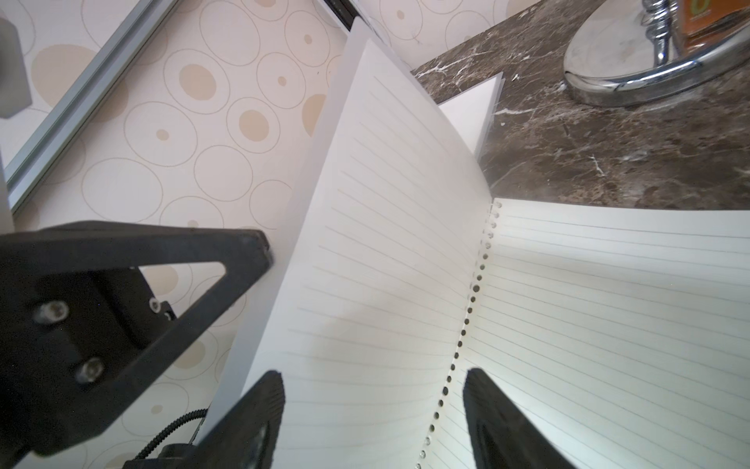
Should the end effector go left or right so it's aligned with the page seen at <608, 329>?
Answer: My answer: right.
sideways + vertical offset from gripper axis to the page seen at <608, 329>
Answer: It's 15.1 cm right and 4.0 cm down in the gripper's frame.
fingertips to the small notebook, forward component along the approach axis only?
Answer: I'd say 8.6 cm.
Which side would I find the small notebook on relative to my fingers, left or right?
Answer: Right, no doubt.
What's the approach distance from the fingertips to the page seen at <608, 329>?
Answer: 6.4 cm forward.
